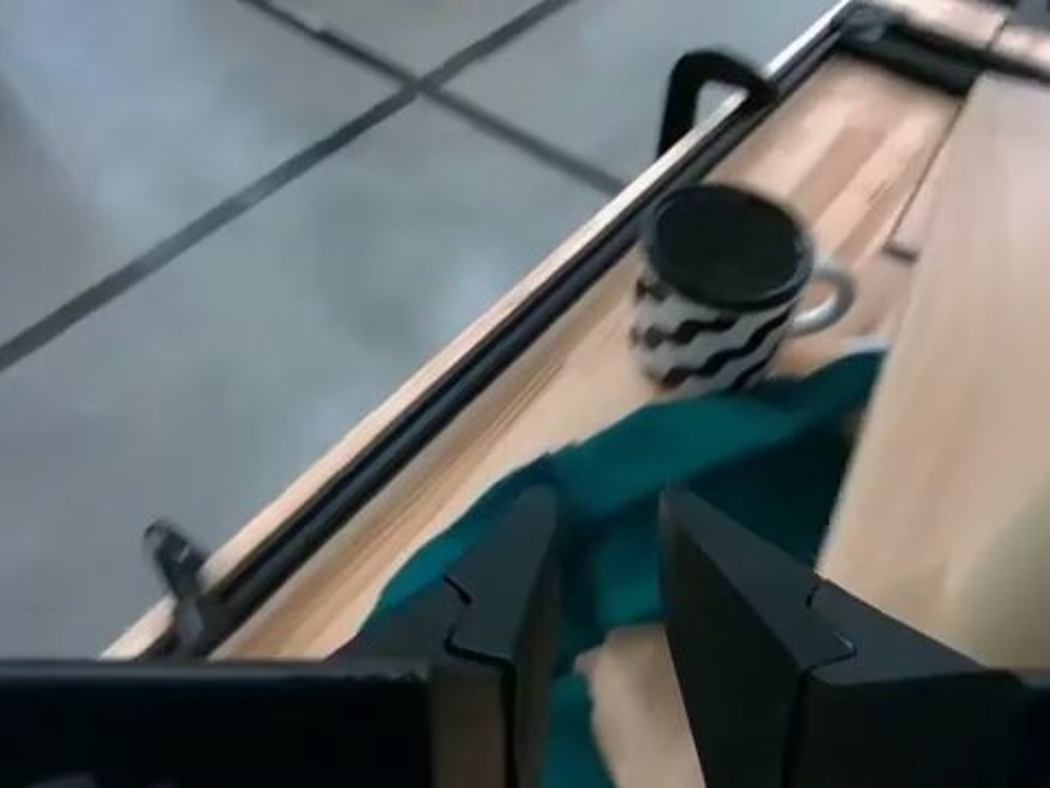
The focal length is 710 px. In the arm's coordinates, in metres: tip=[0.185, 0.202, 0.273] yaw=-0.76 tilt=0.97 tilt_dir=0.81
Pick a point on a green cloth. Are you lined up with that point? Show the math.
Green cloth: pixel (751, 447)
Spot straight below the gripper: (586, 784)
Error right in the image ≈ 0.093 m
Error up in the image ≈ 0.153 m
Image right, in the arm's axes = (cos(yaw), sin(yaw)) = (cos(-0.76), sin(-0.76)) = (0.725, -0.689)
Image up, in the arm's axes = (-sin(yaw), cos(yaw)) = (0.689, 0.725)
Move = error right × image right + error up × image up = 0.093 × (0.725, -0.689) + 0.153 × (0.689, 0.725) = (0.173, 0.047) m
Goal = tip + move = (0.185, 0.202) + (0.173, 0.047) = (0.358, 0.249) m
Length of the move = √(0.173² + 0.047²) = 0.179 m
Lined up (within 0.02 m)? 0.179 ≥ 0.02, so no
